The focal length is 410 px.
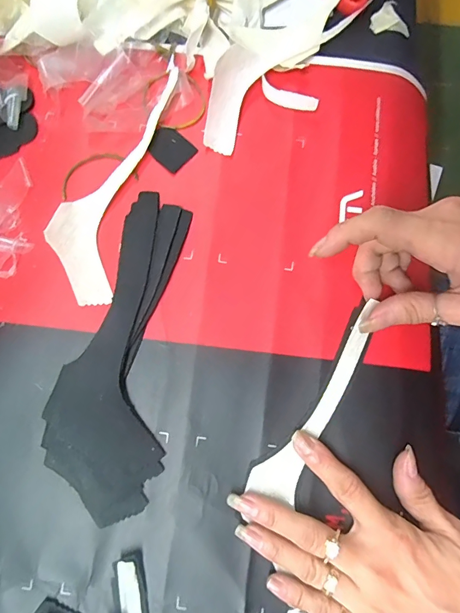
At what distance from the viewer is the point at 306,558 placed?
0.24m

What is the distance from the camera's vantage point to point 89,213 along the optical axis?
0.29m

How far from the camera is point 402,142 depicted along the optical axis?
1.014 ft

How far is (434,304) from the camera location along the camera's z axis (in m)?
0.24

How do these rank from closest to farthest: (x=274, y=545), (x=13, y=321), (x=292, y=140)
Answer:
(x=274, y=545) < (x=13, y=321) < (x=292, y=140)

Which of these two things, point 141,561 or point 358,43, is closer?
point 141,561

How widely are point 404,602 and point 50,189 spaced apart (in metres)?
0.34

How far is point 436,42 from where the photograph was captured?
1151mm

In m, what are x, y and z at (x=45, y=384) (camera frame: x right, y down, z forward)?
(-0.122, 0.052, 0.267)

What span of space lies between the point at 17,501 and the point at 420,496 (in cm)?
25.0

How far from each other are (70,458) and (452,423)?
0.31 m

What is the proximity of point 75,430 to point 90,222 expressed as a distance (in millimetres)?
140

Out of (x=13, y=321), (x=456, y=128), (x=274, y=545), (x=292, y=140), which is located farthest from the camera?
(x=456, y=128)

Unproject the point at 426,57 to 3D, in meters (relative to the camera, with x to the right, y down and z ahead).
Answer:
(0.560, -0.709, 1.155)

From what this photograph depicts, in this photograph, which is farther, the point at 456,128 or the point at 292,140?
the point at 456,128

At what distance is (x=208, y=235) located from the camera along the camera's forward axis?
0.947 ft

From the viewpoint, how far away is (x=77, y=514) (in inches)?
10.01

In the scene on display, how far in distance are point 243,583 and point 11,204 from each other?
0.30 m

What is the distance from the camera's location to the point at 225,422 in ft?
0.88

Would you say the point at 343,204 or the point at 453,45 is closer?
the point at 343,204

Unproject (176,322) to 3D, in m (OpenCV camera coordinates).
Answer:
(-0.037, 0.011, 0.278)

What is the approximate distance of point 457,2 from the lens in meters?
1.27

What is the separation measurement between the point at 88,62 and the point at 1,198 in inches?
4.80
